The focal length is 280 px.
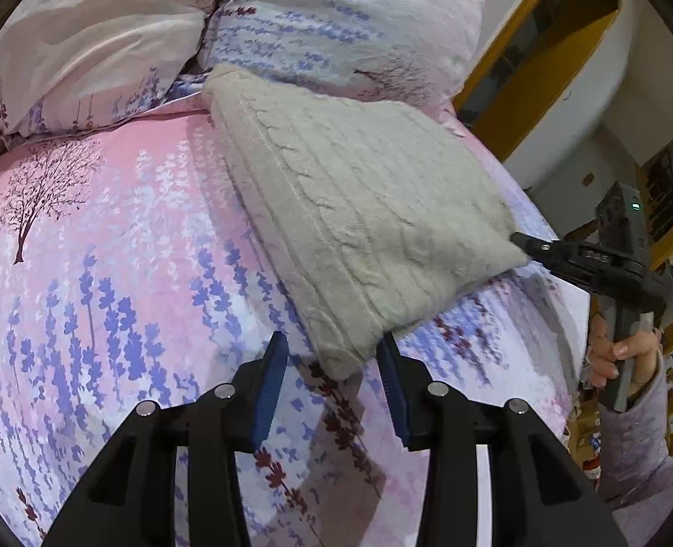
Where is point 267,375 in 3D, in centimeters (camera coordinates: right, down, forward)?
(-2.3, 3.4, 8.7)

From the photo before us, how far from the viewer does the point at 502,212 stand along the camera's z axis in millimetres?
242

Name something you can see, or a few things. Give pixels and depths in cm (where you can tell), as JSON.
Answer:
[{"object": "doorframe", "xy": [535, 58]}, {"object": "bed", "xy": [111, 255], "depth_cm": 10.6}, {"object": "cream knit", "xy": [361, 228], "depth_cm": 11.7}]

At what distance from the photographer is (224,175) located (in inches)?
6.47

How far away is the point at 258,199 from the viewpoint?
130 mm

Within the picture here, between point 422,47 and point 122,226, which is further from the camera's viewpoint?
point 422,47

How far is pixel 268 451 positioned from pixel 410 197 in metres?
0.14

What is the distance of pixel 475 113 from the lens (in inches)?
50.70

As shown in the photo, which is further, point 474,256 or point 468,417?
point 474,256

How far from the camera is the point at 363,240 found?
0.384 feet

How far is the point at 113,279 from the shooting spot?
10.3 cm

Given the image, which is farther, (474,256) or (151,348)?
(474,256)

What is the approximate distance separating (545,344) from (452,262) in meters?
0.17

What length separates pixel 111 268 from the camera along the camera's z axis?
104mm

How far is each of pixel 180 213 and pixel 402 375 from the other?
13.9 cm

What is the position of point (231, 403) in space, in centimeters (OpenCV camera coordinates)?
(-3.1, 3.9, 7.1)

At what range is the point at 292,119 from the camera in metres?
0.15

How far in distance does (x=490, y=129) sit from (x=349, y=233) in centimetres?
169.8
